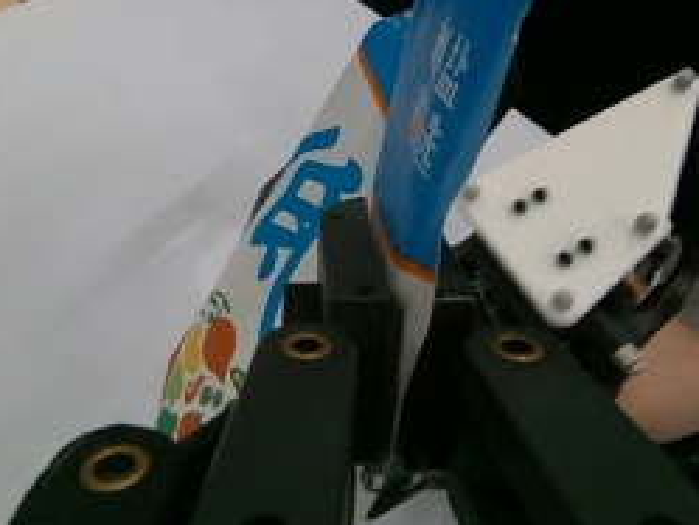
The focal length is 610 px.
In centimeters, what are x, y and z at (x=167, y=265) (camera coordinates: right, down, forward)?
(-10.4, 0.1, 34.1)

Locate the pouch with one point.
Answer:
(419, 158)

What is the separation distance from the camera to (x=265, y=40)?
492 millimetres

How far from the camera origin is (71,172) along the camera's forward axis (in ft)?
1.143

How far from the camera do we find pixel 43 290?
30.4cm

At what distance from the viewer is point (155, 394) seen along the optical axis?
0.980 feet

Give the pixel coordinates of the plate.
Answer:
(585, 223)

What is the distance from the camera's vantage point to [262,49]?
1.586 feet

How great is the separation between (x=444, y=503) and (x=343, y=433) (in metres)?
0.296

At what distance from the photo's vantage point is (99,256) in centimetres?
32.7

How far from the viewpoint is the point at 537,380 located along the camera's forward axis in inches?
2.78

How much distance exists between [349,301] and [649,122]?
15.5cm

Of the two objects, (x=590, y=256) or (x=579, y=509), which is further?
(x=590, y=256)

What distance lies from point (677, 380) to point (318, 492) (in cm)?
25.7

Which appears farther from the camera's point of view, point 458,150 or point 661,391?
point 661,391

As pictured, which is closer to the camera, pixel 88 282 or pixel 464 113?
pixel 464 113

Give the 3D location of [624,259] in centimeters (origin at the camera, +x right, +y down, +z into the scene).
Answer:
(7.7, -0.1, 17.6)

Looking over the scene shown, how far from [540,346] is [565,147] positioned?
0.137 meters

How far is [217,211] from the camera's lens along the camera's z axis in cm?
37.6
